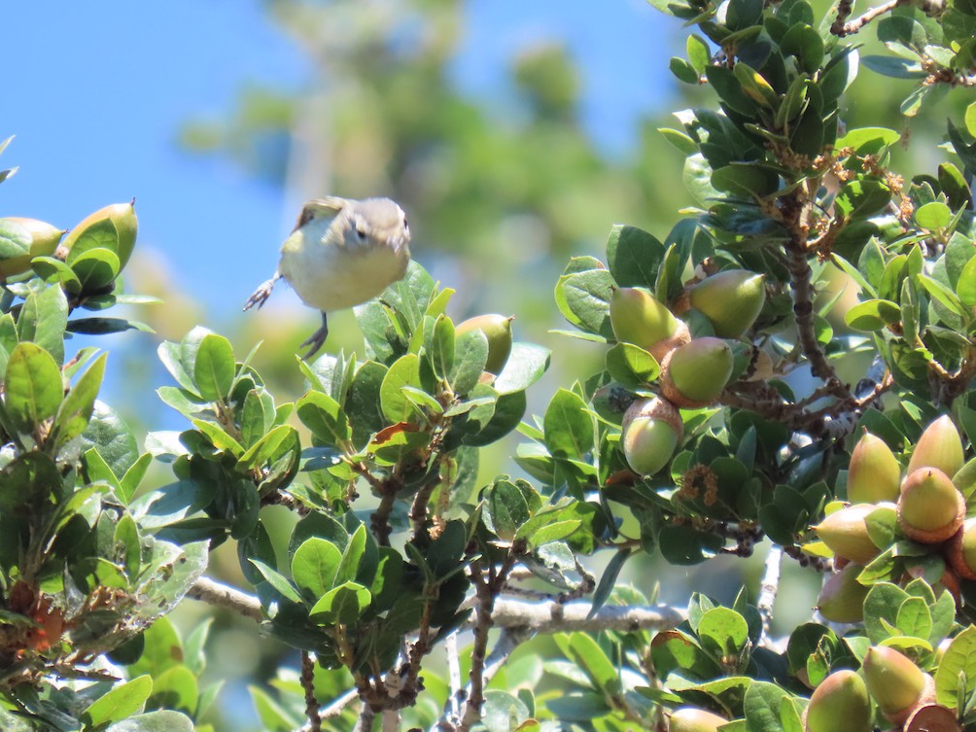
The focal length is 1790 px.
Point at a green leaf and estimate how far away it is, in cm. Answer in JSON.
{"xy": [32, 385], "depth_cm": 53.5}
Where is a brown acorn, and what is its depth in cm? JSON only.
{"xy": [929, 506], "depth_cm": 52.0}
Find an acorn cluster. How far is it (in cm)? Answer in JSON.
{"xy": [681, 356], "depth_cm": 59.4}
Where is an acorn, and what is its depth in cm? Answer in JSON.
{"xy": [8, 262], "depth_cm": 67.9}
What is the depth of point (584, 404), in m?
0.661
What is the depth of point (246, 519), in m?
0.603
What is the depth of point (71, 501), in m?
0.531
